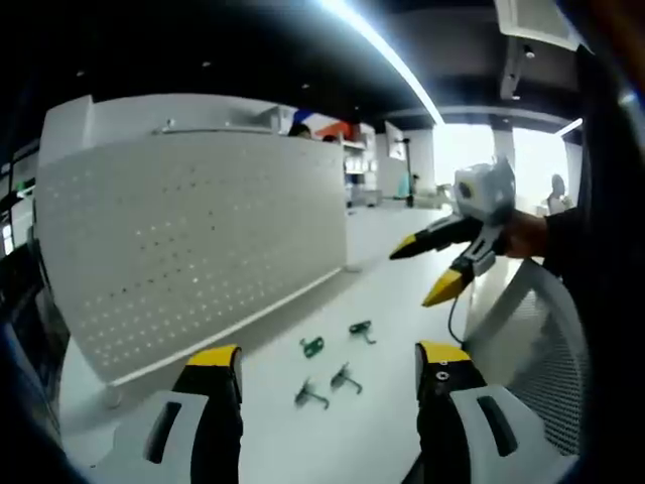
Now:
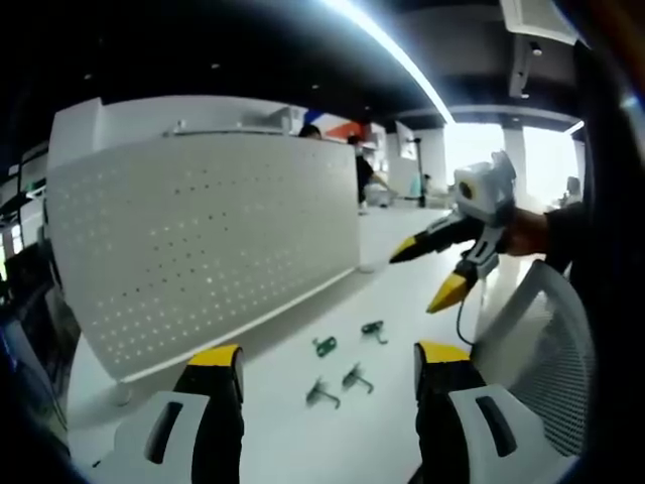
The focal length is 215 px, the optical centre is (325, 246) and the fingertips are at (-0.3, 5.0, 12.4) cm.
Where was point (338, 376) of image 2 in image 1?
[326, 377]
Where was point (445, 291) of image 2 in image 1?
[440, 287]
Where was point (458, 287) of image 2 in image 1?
[452, 283]
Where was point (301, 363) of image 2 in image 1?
[289, 364]
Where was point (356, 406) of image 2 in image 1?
[345, 407]
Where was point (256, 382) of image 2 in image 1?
[245, 383]
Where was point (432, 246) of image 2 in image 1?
[432, 244]
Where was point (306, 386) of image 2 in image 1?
[294, 387]
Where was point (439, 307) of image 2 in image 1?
[434, 302]
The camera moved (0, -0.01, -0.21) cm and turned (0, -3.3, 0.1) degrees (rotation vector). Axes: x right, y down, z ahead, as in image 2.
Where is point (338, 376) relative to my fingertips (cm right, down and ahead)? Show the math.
Match in image 1: (326, 377)
Lens distortion: too large to triangulate
Depth ~ 26.9 cm
Right of the camera ~ 1.8 cm
Down from the camera ~ 18.7 cm
Offset = (right, down, depth) - fingertips = (1.8, 18.7, 26.9) - (-0.3, 5.0, 12.4) = (2.1, 13.7, 14.5) cm
Would the fingertips close on that exact spot? no
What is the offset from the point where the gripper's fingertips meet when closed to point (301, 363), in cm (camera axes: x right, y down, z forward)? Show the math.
Match in image 1: (289, 364)
Lens distortion: too large to triangulate
Depth ~ 30.0 cm
Right of the camera ~ -3.8 cm
Down from the camera ~ 18.3 cm
Offset = (right, down, depth) - fingertips = (-3.8, 18.3, 30.0) - (-0.3, 5.0, 12.4) = (-3.5, 13.3, 17.6) cm
Would the fingertips close on that exact spot? no
